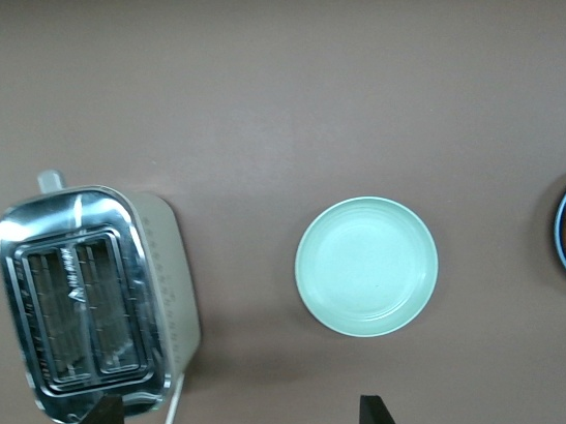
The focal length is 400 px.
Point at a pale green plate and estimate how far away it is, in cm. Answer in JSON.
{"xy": [366, 253], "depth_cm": 57.8}
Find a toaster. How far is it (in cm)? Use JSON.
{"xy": [93, 259], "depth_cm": 42.1}
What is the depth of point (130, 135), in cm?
57.1
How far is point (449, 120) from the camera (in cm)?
56.0
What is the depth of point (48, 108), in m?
0.57
